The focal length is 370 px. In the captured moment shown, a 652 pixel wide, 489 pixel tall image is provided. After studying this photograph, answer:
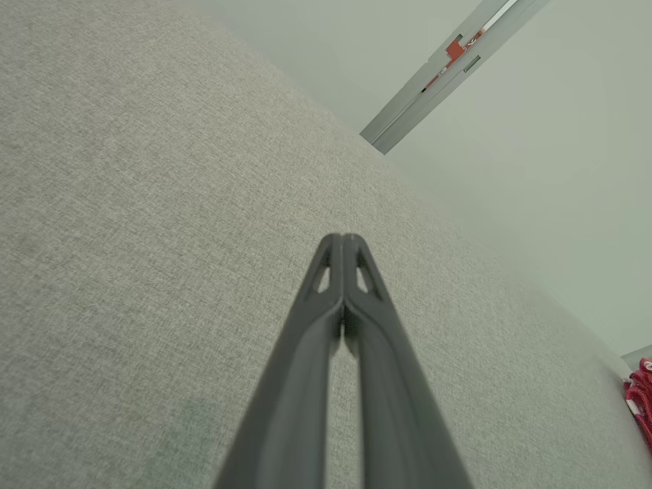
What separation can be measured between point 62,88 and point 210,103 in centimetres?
9.7

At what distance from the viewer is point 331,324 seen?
0.076 metres

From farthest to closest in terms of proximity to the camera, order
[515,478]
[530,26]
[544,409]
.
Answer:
[530,26]
[544,409]
[515,478]

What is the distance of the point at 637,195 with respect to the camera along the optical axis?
0.737 meters

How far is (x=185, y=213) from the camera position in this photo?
20.3cm

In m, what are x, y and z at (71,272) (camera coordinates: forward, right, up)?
(0.156, -0.108, -0.012)

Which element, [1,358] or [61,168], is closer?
[1,358]

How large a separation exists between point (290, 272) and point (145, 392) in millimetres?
100

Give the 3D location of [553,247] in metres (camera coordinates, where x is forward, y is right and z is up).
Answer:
(0.853, 0.537, -0.008)

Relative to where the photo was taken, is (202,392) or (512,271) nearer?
(202,392)

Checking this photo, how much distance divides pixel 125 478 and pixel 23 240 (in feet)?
0.339

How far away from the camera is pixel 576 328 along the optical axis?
0.526 meters

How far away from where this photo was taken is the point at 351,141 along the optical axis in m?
0.394

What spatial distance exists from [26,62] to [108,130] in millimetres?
60

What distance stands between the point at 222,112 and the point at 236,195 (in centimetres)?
8.4

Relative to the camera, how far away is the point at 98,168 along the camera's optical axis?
187mm

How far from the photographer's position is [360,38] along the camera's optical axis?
0.638 meters

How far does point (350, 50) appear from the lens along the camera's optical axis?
0.654 m

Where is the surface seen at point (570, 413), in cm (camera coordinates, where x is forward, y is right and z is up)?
(35.1, 23.5, -16.3)

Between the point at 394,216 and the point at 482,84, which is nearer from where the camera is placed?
the point at 394,216

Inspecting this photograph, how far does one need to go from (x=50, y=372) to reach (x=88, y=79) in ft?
0.568

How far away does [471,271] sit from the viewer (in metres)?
0.388

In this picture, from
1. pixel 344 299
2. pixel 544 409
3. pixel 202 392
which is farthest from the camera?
pixel 544 409
